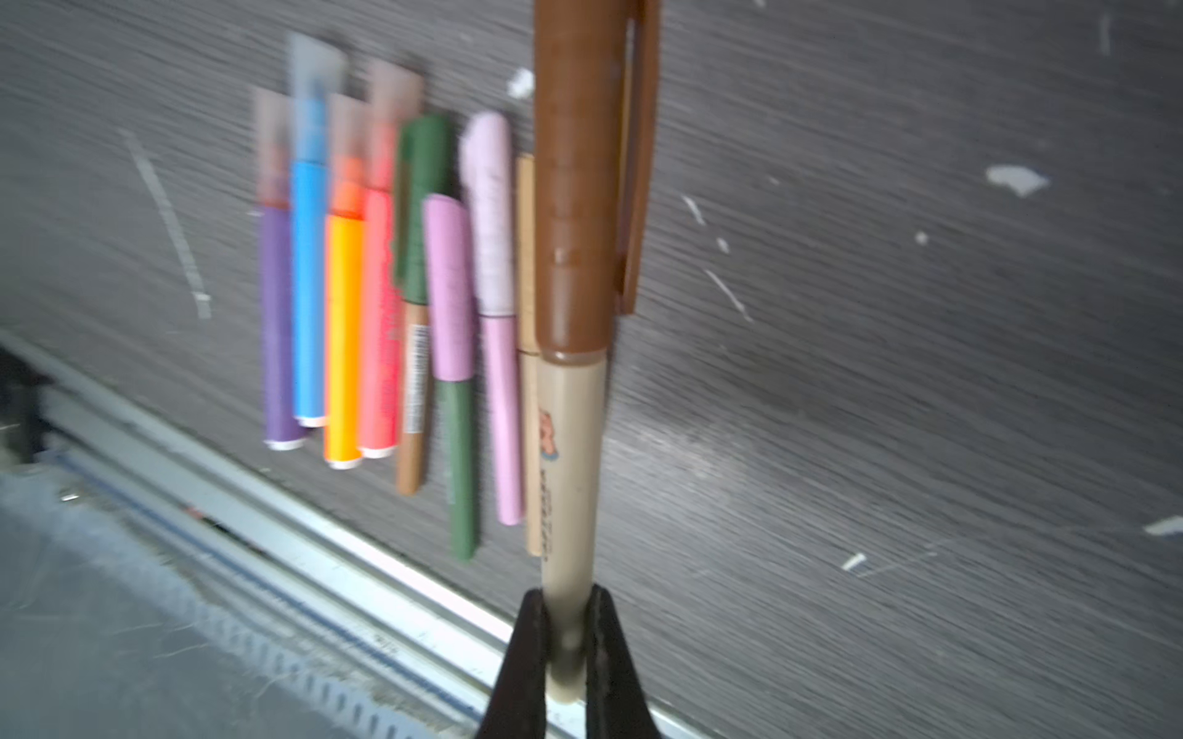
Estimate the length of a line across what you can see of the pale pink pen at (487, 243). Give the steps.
Actual span ~ 12.9 cm
Opposite edges: (484, 112), (495, 487)
Span in the image = sqrt((495 - 484)**2 + (487 - 112)**2) = 375 px
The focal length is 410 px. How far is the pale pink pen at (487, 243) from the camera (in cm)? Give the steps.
Distance from the camera = focal length * actual span / span in the image = 410 * 12.9 / 375 = 14.1 cm
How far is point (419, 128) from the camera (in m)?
0.132
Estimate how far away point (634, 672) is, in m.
0.070
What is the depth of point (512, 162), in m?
0.137
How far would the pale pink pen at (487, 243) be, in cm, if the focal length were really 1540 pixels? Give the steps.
Distance from the camera = focal length * actual span / span in the image = 1540 * 12.9 / 375 = 53.0 cm
